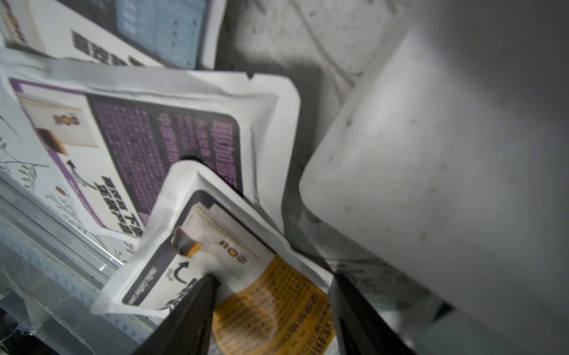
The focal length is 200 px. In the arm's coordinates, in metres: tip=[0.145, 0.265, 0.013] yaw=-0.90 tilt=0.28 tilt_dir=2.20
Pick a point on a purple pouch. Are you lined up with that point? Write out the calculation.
Purple pouch: pixel (154, 138)
Spot straight below the gripper: (277, 287)
Gap right in the picture ≈ -0.046 m
Gap up in the picture ≈ 0.066 m
Picture right, in the arm's axes = (cos(yaw), sin(yaw)) = (cos(-0.90), sin(-0.90)) = (0.622, -0.783)
Picture up, in the arm's axes = (-sin(yaw), cos(yaw)) = (0.783, 0.622)
Move = gap right · picture right + gap up · picture up = -0.046 · (0.622, -0.783) + 0.066 · (0.783, 0.622) = (0.023, 0.077) m
Goal = tip + move = (0.145, 0.265) + (0.023, 0.077) = (0.168, 0.342) m
Length of the move = √(0.023² + 0.077²) = 0.080 m
Lined up (within 0.02 m)? 0.080 ≥ 0.02, so no
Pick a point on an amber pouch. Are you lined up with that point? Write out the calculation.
Amber pouch: pixel (292, 307)
Spot straight below the gripper: (277, 287)
Gap right in the picture ≈ 0.010 m
Gap up in the picture ≈ -0.002 m
Picture right, in the arm's axes = (cos(yaw), sin(yaw)) = (cos(-0.90), sin(-0.90)) = (0.622, -0.783)
Picture up, in the arm's axes = (-sin(yaw), cos(yaw)) = (0.783, 0.622)
Move = gap right · picture right + gap up · picture up = 0.010 · (0.622, -0.783) + (-0.002) · (0.783, 0.622) = (0.005, -0.009) m
Goal = tip + move = (0.145, 0.265) + (0.005, -0.009) = (0.150, 0.256) m
Length of the move = √(0.005² + (-0.009)²) = 0.010 m
Lined up (within 0.02 m)? 0.010 < 0.02, so yes
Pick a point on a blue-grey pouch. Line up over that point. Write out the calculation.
Blue-grey pouch: pixel (160, 27)
Spot straight below the gripper: (277, 287)
Gap right in the picture ≈ -0.033 m
Gap up in the picture ≈ 0.097 m
Picture right, in the arm's axes = (cos(yaw), sin(yaw)) = (cos(-0.90), sin(-0.90)) = (0.622, -0.783)
Picture up, in the arm's axes = (-sin(yaw), cos(yaw)) = (0.783, 0.622)
Move = gap right · picture right + gap up · picture up = -0.033 · (0.622, -0.783) + 0.097 · (0.783, 0.622) = (0.055, 0.086) m
Goal = tip + move = (0.145, 0.265) + (0.055, 0.086) = (0.200, 0.351) m
Length of the move = √(0.055² + 0.086²) = 0.102 m
Lined up already (within 0.02 m)? 0.102 ≥ 0.02, so no
